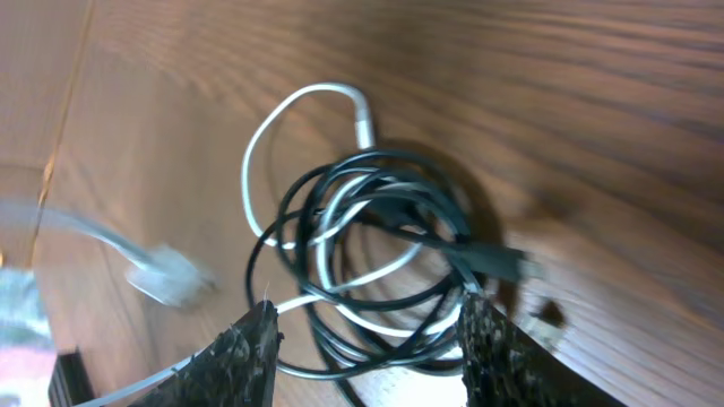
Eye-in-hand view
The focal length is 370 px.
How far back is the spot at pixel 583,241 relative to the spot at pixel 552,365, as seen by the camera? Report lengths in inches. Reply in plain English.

The spot at pixel 583,241 sits deeper in the scene than the spot at pixel 552,365, by 3 in.

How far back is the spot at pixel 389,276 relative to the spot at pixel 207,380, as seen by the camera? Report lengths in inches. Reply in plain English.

The spot at pixel 389,276 sits deeper in the scene than the spot at pixel 207,380, by 5 in.

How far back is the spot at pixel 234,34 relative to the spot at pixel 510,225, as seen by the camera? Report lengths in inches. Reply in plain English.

The spot at pixel 234,34 sits deeper in the scene than the spot at pixel 510,225, by 6 in.

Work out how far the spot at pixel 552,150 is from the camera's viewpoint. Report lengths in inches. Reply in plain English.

The depth at the spot at pixel 552,150 is 6 in.

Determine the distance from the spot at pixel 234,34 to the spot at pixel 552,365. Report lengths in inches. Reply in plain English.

distance from the spot at pixel 234,34 to the spot at pixel 552,365 is roughly 13 in

